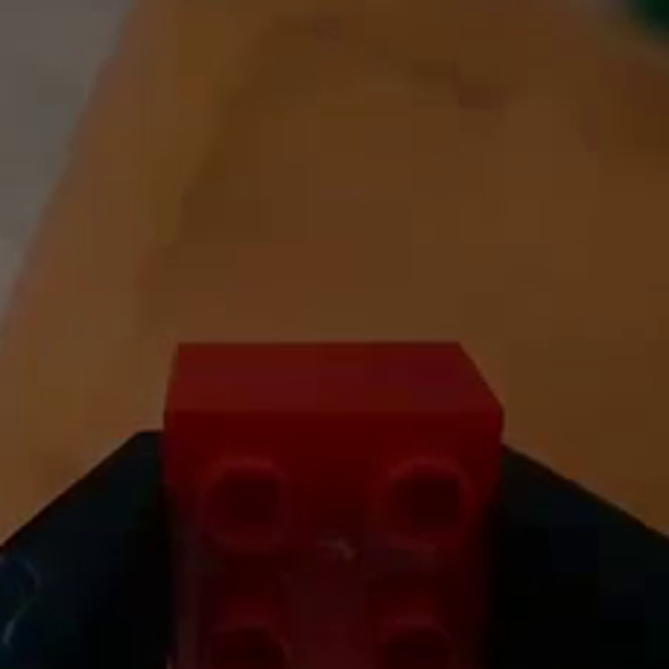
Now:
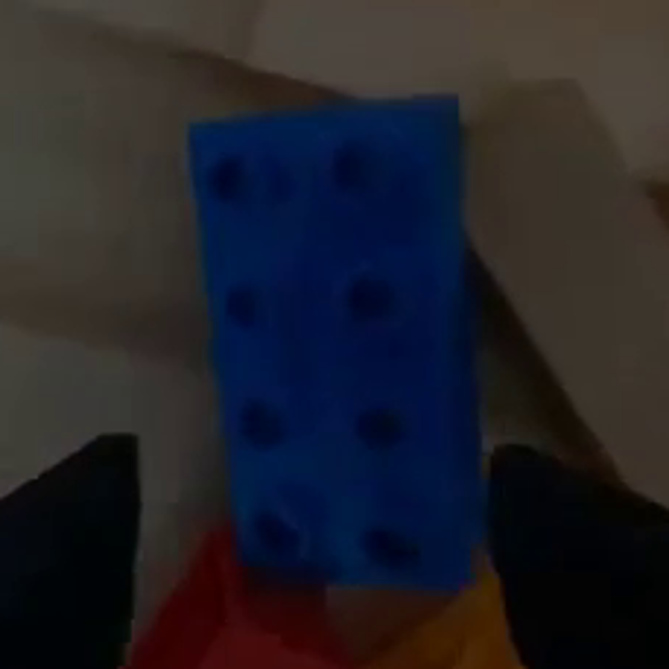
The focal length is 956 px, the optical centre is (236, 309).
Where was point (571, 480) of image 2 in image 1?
on the gripper
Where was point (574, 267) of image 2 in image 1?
out of view
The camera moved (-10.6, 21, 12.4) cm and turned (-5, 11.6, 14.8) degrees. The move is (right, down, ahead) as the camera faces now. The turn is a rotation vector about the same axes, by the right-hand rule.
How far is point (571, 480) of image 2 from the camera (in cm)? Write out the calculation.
Match in image 1: it moves with the camera, so can't triangulate
Depth ≈ 9.2 cm
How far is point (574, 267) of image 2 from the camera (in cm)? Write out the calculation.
Match in image 1: out of view, so can't triangulate
Depth ≈ 14.0 cm
